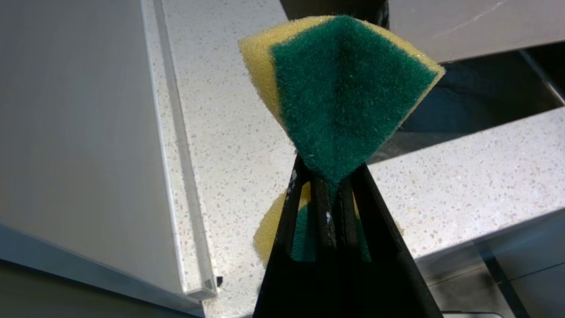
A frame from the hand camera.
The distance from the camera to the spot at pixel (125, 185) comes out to 24.0 centimeters.
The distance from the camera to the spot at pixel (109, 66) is 28.3 centimeters.
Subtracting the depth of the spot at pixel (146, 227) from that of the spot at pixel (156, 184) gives 4.3 centimeters.
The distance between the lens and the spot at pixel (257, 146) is 36.8 centimeters.
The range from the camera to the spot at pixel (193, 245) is 28.0 centimeters.
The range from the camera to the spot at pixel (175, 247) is 27.8 centimeters.
